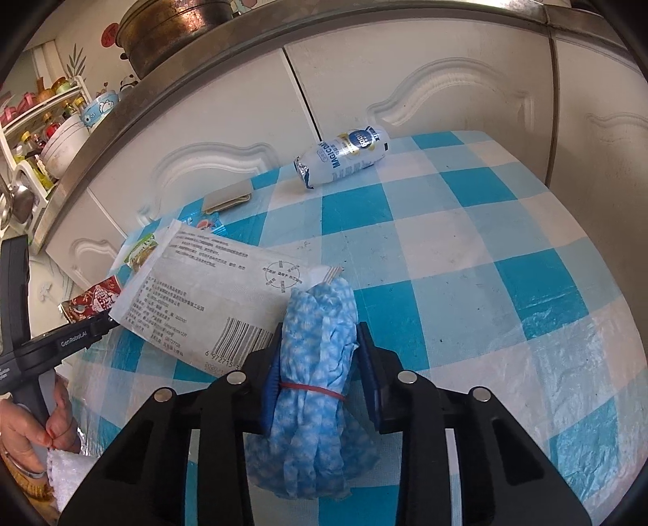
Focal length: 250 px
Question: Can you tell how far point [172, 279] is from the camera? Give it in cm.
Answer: 14.3 cm

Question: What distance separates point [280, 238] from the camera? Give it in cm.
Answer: 20.7 cm

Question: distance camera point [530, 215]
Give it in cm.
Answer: 14.2 cm

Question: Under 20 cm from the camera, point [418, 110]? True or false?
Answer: false

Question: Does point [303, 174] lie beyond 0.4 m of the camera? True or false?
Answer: false

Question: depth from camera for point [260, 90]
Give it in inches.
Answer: 9.3 in

